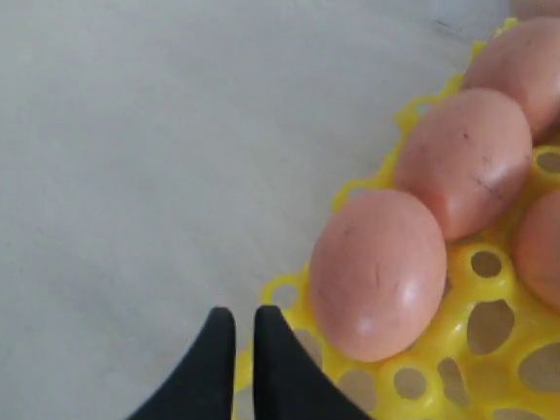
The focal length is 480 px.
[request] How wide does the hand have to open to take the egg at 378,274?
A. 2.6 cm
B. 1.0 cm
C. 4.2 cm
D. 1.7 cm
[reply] C
